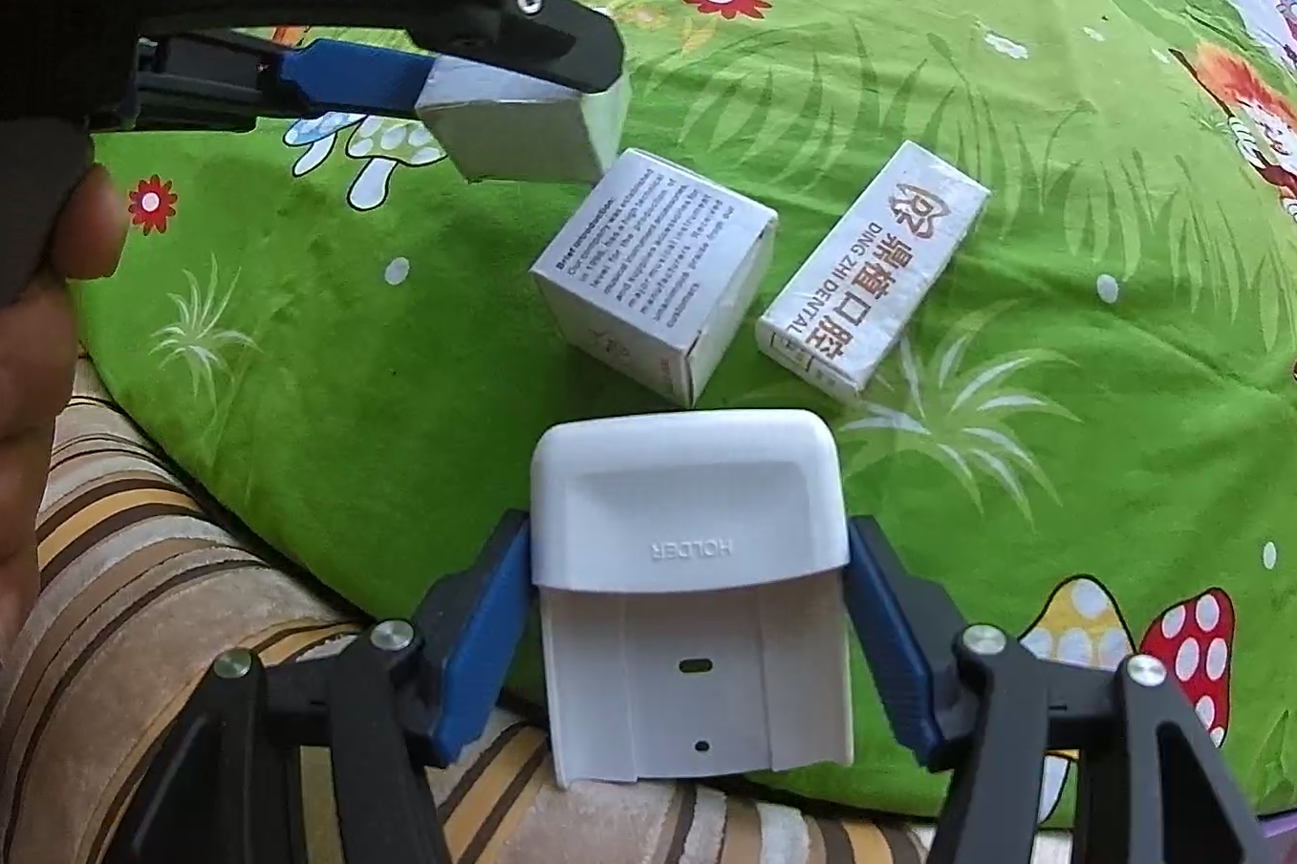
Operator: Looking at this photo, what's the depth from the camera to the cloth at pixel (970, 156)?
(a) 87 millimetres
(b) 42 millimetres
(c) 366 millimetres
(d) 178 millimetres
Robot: (d)
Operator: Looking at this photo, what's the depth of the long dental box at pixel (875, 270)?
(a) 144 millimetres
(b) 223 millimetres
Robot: (a)
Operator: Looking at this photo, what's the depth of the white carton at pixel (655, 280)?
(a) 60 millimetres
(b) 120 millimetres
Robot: (b)
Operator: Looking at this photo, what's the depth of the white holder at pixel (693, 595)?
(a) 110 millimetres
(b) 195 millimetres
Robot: (a)
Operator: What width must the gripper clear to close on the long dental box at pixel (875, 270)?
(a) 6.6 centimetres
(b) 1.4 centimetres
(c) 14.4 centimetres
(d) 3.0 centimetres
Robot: (d)
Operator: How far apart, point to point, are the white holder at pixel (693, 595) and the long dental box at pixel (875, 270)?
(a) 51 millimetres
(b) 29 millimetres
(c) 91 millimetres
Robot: (c)
